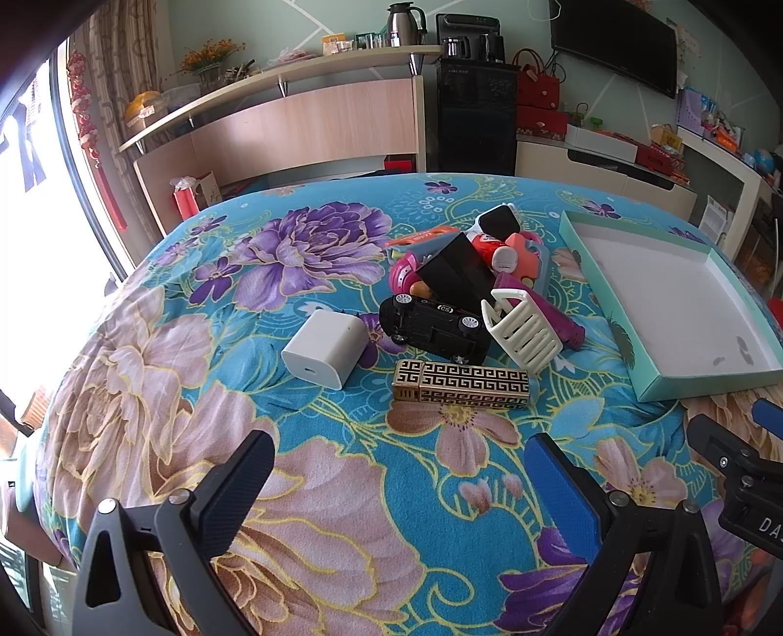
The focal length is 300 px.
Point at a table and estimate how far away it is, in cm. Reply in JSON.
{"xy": [162, 392], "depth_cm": 18.5}
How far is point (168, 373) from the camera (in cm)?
19.6
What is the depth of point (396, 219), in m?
0.322
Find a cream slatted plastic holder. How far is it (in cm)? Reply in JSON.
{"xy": [521, 333], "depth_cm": 15.9}
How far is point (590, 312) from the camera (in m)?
0.214
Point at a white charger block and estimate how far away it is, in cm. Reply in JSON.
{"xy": [326, 348], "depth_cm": 17.2}
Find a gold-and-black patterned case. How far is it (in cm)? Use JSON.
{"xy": [461, 389], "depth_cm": 16.2}
